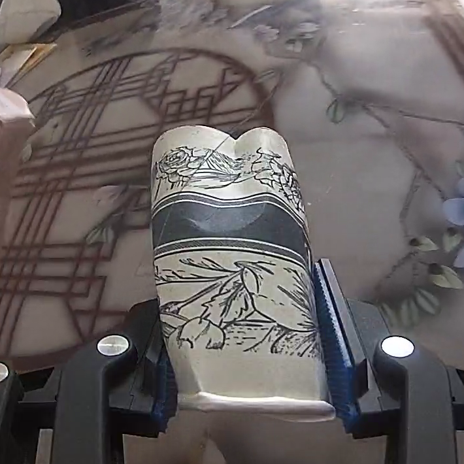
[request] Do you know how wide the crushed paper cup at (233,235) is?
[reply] approx. 4.0 cm
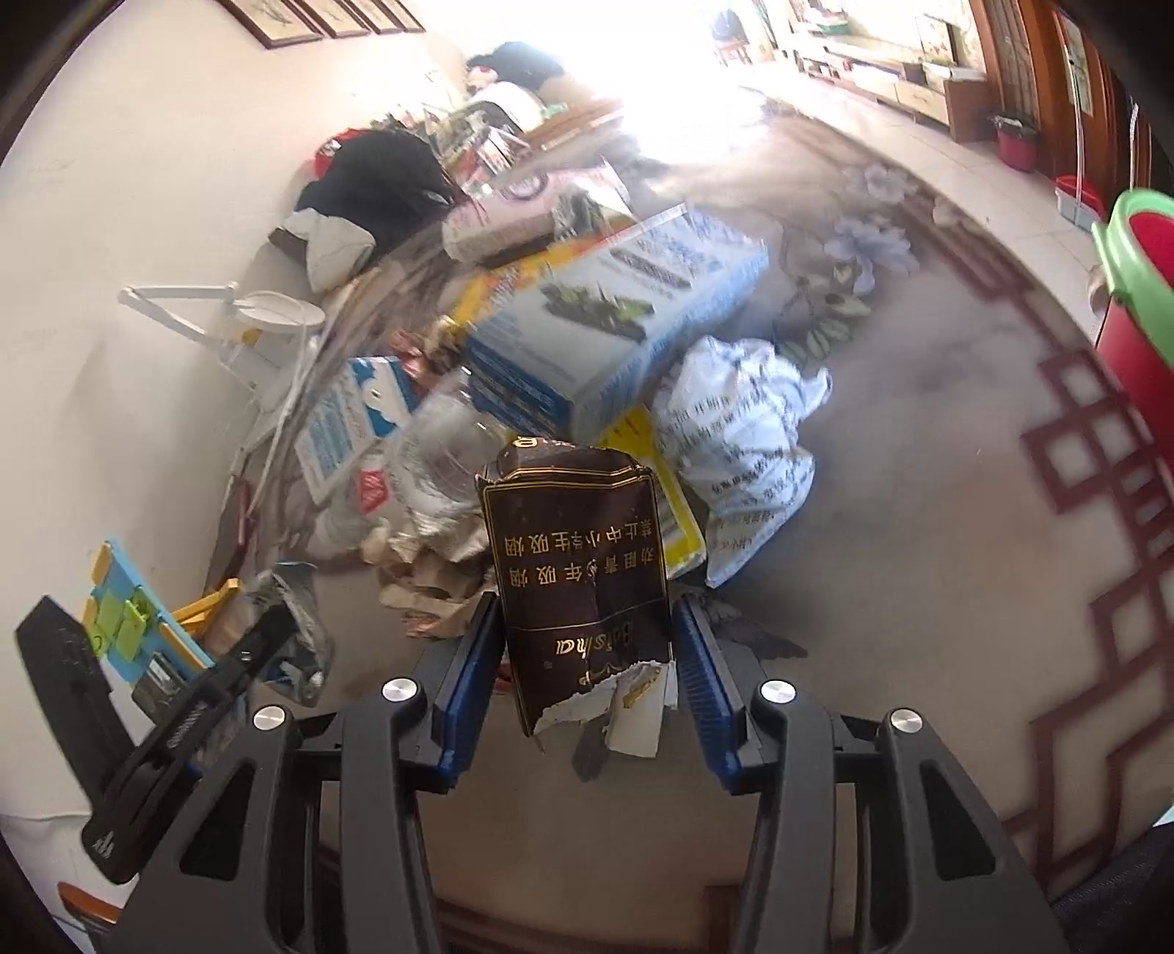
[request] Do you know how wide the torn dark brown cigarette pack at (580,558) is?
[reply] approx. 4.3 cm
